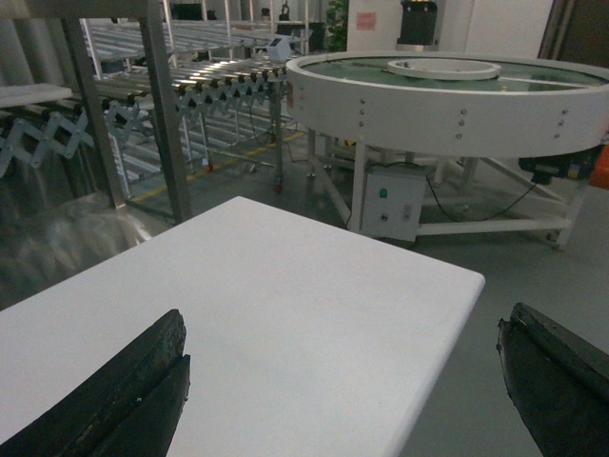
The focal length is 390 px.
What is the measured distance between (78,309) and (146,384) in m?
0.518

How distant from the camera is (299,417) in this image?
0.366 m

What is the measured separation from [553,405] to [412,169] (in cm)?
174.8

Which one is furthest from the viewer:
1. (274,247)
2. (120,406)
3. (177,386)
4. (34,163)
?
(34,163)

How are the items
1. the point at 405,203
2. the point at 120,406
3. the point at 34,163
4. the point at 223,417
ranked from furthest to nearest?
the point at 405,203, the point at 34,163, the point at 223,417, the point at 120,406

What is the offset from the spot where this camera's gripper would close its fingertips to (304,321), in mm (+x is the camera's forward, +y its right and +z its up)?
(386, -19, -86)

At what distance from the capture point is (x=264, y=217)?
73.8 centimetres

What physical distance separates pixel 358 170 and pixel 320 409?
1459 mm

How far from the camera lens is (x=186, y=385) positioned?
0.098m

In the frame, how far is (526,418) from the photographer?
92mm

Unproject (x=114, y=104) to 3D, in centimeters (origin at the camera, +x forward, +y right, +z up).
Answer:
(157.7, -81.8, 54.3)

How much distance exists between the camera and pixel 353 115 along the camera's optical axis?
164.0cm

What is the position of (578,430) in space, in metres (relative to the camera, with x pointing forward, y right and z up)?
(0.075, 0.052, -0.038)

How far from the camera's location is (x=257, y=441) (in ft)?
1.132

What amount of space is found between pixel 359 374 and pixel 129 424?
361 millimetres

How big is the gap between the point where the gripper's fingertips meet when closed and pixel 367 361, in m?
0.350

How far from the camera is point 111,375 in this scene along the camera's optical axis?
75 millimetres

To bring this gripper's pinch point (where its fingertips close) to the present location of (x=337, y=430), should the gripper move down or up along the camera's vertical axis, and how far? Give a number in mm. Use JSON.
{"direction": "down", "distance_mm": 158}

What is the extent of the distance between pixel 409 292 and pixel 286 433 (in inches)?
10.28

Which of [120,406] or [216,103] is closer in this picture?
[120,406]

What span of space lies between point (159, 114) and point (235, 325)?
749 millimetres

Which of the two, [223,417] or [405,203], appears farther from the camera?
[405,203]

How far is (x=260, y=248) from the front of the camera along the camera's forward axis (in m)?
0.646

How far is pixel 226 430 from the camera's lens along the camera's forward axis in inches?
13.93

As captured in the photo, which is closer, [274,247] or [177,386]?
[177,386]

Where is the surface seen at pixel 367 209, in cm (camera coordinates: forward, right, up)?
(181.4, 25.6, 12.2)

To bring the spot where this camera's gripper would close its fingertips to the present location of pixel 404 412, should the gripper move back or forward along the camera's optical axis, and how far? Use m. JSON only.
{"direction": "forward", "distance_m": 0.269}
